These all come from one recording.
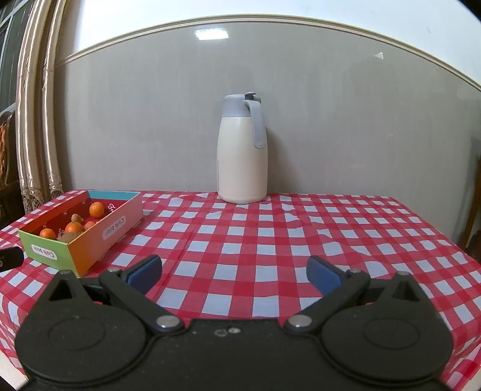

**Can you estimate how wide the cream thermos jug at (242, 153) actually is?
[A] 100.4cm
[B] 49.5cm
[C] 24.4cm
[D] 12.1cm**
D

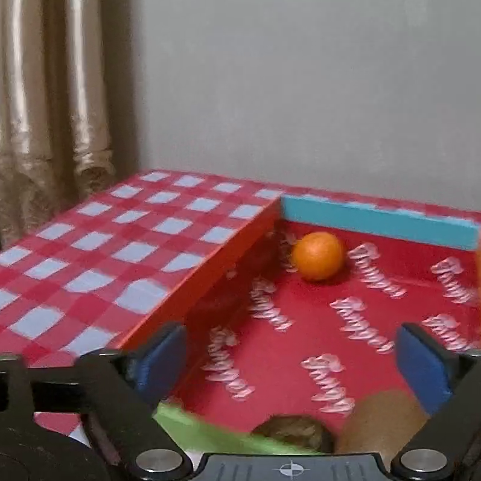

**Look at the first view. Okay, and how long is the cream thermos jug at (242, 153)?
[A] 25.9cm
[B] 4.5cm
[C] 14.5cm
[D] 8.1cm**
A

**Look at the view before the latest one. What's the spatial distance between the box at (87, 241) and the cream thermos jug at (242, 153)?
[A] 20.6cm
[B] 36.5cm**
B

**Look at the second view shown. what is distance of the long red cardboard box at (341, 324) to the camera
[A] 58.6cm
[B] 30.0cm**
B

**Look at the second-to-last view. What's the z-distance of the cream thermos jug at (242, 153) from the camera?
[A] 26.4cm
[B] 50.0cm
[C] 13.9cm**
B

